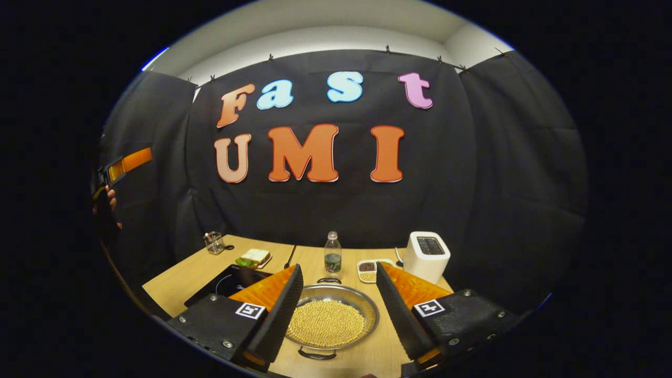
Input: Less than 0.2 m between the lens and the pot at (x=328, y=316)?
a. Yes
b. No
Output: b
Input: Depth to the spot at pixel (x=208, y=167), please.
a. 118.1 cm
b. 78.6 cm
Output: b
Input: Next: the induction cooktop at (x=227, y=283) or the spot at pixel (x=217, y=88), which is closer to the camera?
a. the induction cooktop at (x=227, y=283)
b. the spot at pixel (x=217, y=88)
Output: a
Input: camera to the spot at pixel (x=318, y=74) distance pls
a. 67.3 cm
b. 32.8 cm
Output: a
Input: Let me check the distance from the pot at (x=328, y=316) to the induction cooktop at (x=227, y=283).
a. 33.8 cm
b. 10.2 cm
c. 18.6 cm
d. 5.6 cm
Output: a
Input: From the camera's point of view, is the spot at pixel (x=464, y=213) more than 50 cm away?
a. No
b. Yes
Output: b
